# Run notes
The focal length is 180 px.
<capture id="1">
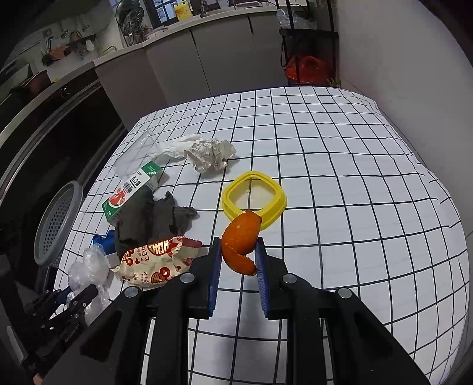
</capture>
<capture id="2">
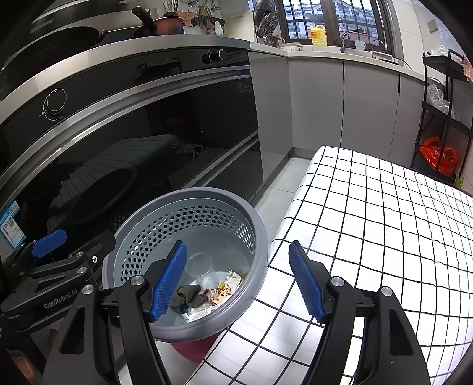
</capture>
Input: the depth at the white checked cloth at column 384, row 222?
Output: 23.3 centimetres
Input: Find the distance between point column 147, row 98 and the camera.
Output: 31.9 centimetres
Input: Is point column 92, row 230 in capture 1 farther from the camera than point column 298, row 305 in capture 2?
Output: Yes
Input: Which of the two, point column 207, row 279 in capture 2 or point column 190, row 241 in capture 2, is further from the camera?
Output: Point column 207, row 279 in capture 2
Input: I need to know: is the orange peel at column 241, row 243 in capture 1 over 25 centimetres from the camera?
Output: No
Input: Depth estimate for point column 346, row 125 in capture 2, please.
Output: 92.3 centimetres
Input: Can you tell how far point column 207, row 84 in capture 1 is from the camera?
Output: 103.5 centimetres
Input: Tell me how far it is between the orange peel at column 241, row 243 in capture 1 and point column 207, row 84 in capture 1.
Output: 126.2 centimetres
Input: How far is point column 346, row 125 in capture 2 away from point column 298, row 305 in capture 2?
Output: 114.2 centimetres
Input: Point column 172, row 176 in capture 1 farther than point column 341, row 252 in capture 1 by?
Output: 12.5 centimetres
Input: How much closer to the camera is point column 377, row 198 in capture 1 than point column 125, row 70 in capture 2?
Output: 6.1 centimetres
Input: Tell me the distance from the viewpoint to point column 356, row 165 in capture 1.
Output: 22.0 centimetres
